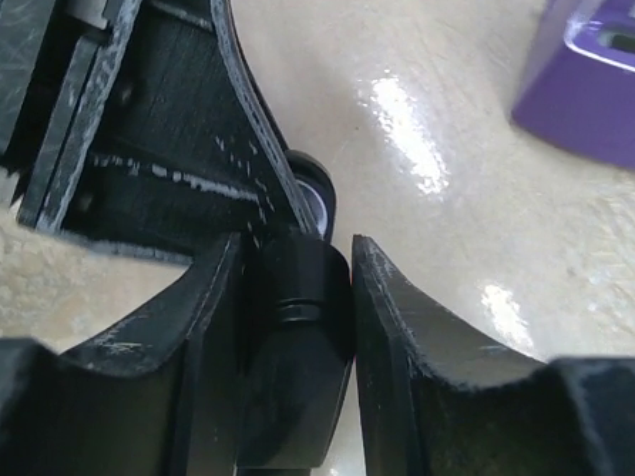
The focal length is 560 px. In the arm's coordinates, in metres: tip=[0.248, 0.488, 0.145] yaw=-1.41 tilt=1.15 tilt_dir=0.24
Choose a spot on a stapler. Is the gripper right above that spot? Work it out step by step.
Stapler: at (301, 357)
Where the gripper would land: (299, 248)
Offset right in the image ≈ 0.005 m
Offset up in the image ≈ -0.027 m
Image right, in the arm's axes = (cos(yaw), sin(yaw)) = (cos(-1.41), sin(-1.41)) = (0.160, -0.987)
Image up, in the arm's axes = (-sin(yaw), cos(yaw)) = (0.987, 0.160)
Move = offset right × image right + offset up × image up = 0.005 × (0.160, -0.987) + (-0.027) × (0.987, 0.160) = (-0.026, -0.009) m
Goal = tip + move = (0.248, 0.488) + (-0.026, -0.009) = (0.222, 0.479) m
Length of the move = √((-0.026)² + (-0.009)²) = 0.028 m
Lined up (within 0.02 m)? 0.028 ≥ 0.02, so no
